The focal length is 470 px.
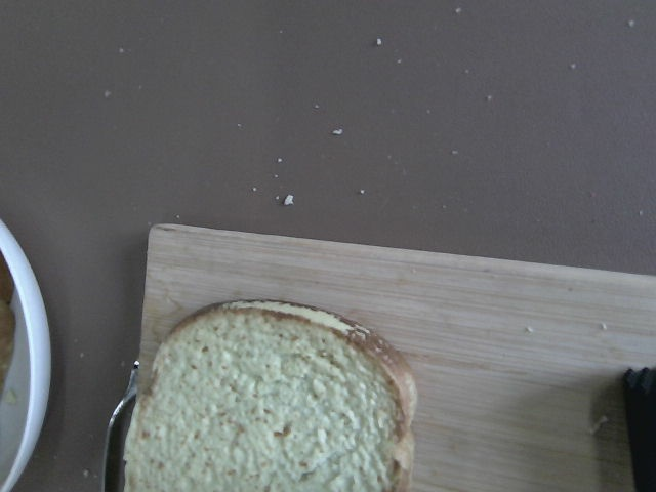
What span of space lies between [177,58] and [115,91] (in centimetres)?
3.8

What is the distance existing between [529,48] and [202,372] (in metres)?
0.181

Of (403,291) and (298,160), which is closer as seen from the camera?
(403,291)

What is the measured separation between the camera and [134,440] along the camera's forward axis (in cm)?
19.4

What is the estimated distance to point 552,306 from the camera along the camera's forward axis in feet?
0.557

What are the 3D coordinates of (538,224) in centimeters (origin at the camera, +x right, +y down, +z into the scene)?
(8.2, -0.8, 18.7)

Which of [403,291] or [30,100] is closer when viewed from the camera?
[403,291]

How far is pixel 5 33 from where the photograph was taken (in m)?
0.255

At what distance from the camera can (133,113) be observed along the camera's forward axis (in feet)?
0.768

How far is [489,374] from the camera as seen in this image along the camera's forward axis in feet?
0.575

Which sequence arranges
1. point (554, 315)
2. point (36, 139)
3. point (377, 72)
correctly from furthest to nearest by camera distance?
point (36, 139), point (377, 72), point (554, 315)

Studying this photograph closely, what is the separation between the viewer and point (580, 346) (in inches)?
6.60

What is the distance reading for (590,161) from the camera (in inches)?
7.16

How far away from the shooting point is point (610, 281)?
16.5 centimetres

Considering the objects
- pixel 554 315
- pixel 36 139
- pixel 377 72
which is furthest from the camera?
pixel 36 139

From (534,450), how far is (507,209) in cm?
9.1

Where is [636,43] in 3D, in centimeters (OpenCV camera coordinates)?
(11.5, -7.6, 17.7)

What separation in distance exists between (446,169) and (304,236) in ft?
0.220

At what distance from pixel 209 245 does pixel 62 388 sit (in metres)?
0.121

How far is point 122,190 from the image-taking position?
0.236 meters

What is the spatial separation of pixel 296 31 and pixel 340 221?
0.088 meters

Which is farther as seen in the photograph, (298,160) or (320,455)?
(298,160)

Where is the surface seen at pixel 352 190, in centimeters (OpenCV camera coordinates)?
(1.0, -2.4, 20.6)
